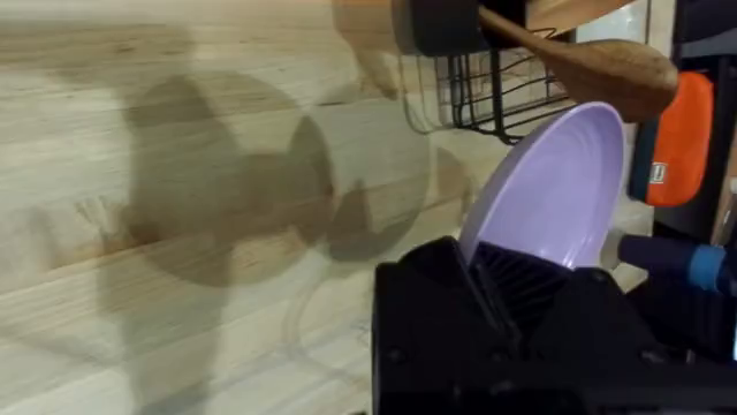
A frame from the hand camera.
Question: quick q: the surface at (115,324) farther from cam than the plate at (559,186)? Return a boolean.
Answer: True

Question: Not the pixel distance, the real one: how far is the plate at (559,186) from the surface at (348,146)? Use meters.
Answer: About 0.247 meters apart.

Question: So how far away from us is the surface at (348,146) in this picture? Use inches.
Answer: The surface at (348,146) sits about 17.0 inches away.

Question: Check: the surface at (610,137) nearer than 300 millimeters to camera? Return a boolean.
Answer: True

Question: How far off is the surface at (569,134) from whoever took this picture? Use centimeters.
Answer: About 20.9 centimeters.

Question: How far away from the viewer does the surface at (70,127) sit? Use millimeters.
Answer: Depth: 300 millimeters.

